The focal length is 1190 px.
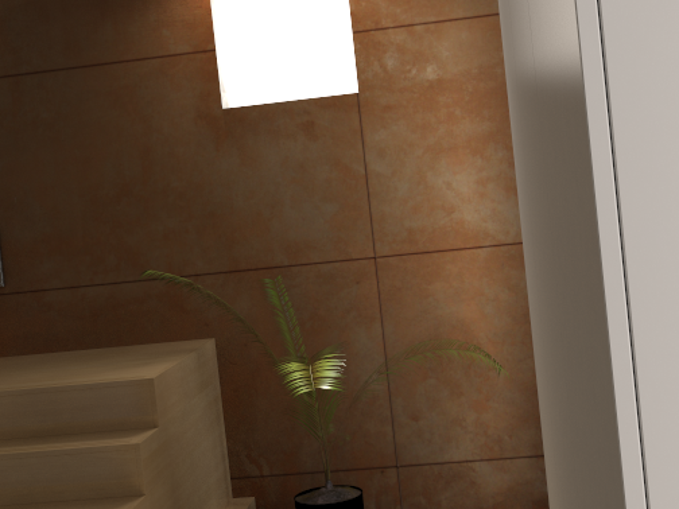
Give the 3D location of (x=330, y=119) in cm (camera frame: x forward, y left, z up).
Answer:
(515, 4, 58)

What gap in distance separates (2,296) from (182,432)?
4.28 ft

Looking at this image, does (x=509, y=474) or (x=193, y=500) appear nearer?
(x=193, y=500)

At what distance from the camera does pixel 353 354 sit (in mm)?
5211

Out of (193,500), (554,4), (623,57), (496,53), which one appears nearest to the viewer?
(623,57)

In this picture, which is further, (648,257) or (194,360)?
(194,360)

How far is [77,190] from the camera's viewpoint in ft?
17.4

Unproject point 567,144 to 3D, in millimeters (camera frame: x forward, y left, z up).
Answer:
(1370, -261, 126)

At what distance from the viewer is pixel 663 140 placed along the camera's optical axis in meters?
1.10

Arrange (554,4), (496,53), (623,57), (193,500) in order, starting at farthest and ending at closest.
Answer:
(496,53), (193,500), (554,4), (623,57)

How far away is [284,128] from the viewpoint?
5.17 meters

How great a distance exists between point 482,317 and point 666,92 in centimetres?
406

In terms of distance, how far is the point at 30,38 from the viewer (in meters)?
5.27

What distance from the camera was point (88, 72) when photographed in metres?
5.26

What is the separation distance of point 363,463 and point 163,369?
1.19 meters

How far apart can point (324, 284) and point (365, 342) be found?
0.31 meters

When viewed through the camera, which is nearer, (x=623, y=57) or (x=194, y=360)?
(x=623, y=57)

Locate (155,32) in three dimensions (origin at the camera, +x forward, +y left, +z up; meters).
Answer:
(5.21, 0.81, 0.97)

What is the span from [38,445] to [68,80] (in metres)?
1.80

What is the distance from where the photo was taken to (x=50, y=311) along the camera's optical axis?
211 inches

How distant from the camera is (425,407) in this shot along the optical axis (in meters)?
5.19

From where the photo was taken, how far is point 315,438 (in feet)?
15.9

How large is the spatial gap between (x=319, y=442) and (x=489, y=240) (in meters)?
1.15
